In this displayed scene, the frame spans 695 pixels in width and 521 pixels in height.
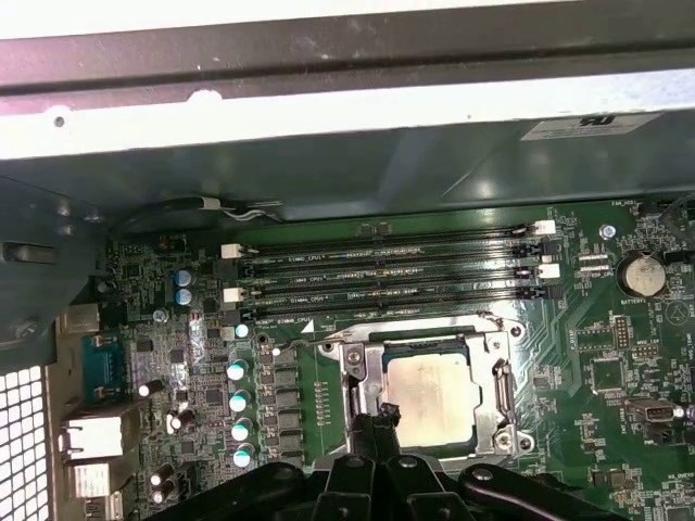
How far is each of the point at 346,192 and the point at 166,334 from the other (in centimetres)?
11.8

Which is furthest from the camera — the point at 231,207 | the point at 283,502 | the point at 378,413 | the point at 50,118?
the point at 378,413

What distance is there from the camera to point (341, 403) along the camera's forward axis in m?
0.214

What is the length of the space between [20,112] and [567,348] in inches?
9.13

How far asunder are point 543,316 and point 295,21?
0.644 feet

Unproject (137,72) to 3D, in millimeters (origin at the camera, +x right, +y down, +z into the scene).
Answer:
(-33, -30, 67)

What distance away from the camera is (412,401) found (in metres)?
0.207

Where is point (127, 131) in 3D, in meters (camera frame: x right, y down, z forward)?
(-0.035, -0.021, 0.068)

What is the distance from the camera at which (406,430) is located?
0.206m

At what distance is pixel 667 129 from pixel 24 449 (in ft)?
0.799

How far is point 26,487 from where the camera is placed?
0.536 feet

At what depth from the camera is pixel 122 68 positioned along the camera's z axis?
6.7 cm

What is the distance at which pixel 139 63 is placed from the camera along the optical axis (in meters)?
0.067

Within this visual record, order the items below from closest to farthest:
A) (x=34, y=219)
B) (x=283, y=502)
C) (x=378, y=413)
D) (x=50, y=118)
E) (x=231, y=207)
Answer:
1. (x=50, y=118)
2. (x=283, y=502)
3. (x=34, y=219)
4. (x=231, y=207)
5. (x=378, y=413)

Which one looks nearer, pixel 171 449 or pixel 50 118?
pixel 50 118

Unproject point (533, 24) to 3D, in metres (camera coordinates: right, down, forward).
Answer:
(0.030, -0.038, 0.067)

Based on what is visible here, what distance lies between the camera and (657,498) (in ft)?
0.704

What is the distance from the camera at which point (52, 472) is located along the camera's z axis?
0.177 meters

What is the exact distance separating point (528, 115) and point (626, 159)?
10.2 centimetres

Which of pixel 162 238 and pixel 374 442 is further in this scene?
pixel 162 238

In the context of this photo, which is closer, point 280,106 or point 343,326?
point 280,106

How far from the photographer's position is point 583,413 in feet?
0.709

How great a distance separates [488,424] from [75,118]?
20.6cm
